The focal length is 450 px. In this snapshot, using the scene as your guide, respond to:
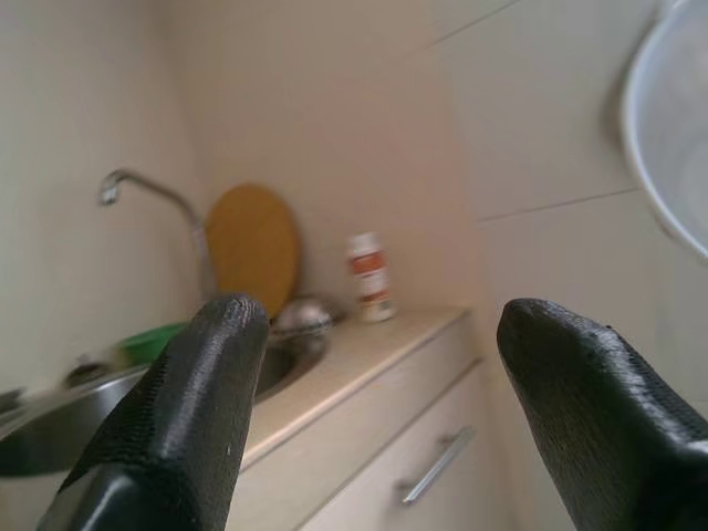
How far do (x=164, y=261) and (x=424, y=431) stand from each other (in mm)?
648

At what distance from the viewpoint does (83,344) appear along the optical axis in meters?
0.81

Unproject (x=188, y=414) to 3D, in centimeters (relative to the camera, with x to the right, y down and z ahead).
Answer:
(-2.3, 2.0, 6.1)

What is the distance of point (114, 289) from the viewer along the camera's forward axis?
852 mm

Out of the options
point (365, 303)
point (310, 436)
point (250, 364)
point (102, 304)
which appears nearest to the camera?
point (250, 364)

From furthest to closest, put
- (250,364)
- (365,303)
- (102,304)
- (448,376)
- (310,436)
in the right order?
(102,304) → (365,303) → (448,376) → (310,436) → (250,364)

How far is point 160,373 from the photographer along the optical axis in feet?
0.22

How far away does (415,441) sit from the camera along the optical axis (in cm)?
52.0

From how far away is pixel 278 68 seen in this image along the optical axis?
31.66 inches

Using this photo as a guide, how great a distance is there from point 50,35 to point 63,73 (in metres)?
0.07

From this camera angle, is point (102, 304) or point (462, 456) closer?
point (462, 456)

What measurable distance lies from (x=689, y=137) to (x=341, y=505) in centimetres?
49.1

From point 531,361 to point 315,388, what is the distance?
0.41 metres

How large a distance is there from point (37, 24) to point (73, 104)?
14.7 centimetres

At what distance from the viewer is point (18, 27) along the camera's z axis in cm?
80.2

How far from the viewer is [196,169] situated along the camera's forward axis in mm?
1005

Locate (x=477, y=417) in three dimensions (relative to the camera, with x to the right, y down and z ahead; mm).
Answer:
(172, 215, 630)

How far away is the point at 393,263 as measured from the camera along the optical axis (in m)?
0.74

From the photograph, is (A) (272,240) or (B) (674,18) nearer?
(B) (674,18)

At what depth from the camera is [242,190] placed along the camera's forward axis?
909 mm

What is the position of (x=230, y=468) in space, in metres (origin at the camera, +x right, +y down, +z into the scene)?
(-0.021, 0.035, 0.076)

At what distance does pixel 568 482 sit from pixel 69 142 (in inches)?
38.76
